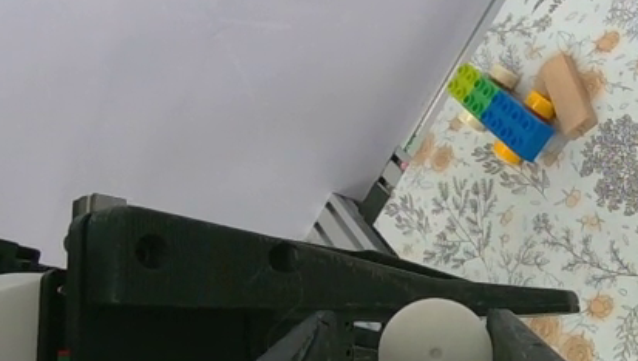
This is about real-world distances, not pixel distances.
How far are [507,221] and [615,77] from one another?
0.15m

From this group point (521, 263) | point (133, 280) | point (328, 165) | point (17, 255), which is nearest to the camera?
point (133, 280)

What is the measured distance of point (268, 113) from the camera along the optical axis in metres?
0.74

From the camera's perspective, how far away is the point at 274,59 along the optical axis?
0.71 metres

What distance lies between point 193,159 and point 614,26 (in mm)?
437

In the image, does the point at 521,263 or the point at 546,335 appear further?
the point at 521,263

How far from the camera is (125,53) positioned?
2.191 ft

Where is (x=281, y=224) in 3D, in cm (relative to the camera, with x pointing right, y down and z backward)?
(-4.1, 5.4, -81.0)

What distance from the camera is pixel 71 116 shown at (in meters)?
0.68

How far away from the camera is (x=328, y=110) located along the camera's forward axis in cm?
76.1

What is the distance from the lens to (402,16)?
0.74 m

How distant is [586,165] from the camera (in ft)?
1.67

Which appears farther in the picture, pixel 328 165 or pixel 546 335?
pixel 328 165

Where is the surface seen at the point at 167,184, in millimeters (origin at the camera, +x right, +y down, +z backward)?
(-157, 6, -742)

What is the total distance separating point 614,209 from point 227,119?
410 mm

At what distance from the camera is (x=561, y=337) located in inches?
18.81

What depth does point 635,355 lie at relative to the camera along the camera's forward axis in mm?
421

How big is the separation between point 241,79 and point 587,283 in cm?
40.7

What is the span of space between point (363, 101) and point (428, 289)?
61.1cm

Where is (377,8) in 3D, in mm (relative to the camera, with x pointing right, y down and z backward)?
(65, -181, -725)

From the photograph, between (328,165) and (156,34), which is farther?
(328,165)

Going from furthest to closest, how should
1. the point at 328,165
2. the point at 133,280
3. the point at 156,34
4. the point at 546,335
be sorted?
1. the point at 328,165
2. the point at 156,34
3. the point at 546,335
4. the point at 133,280
